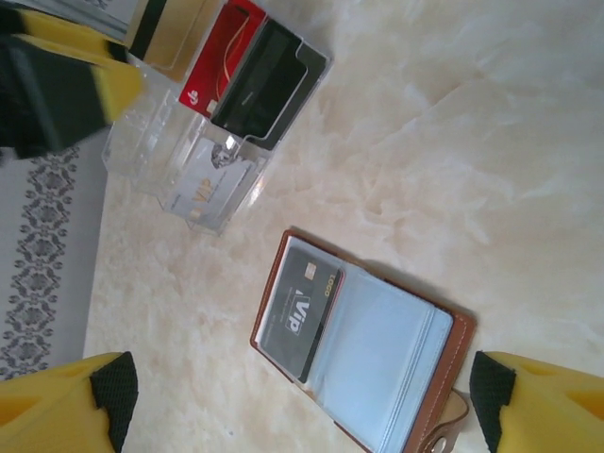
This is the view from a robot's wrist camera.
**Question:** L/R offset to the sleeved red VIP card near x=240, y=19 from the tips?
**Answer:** left: 4.6 centimeters

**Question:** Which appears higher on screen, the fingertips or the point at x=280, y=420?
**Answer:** the fingertips

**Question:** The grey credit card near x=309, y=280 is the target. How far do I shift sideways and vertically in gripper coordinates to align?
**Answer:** right: 0.5 centimeters, down: 7.7 centimeters

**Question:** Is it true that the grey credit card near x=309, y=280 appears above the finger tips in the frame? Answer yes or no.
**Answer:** yes

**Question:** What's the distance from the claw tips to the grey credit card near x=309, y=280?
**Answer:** 17.5 centimeters

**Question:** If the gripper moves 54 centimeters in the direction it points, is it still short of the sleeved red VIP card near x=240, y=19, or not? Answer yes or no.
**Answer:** no

